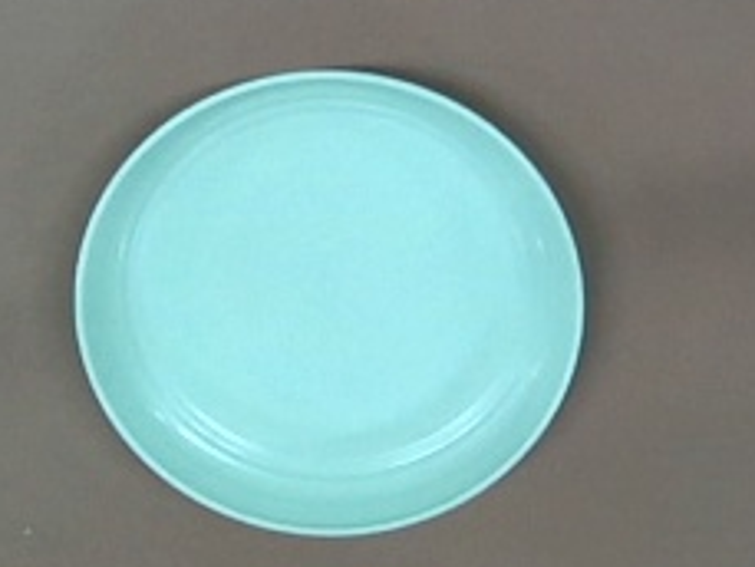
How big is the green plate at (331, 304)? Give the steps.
Actual size ≈ 19.9 cm
Edge pixels: (74, 303), (585, 303)
Size in the image = 585 − 74 = 511 px
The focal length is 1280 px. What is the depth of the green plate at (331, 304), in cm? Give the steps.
Distance = focal length × actual size / size in the image = 1280 × 19.9 / 511 = 49.8 cm
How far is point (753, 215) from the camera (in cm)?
52.1
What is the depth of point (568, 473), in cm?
55.4
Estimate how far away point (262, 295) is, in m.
0.519
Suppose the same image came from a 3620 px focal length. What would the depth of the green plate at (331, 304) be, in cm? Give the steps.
Distance = focal length × actual size / size in the image = 3620 × 19.9 / 511 = 141.0 cm
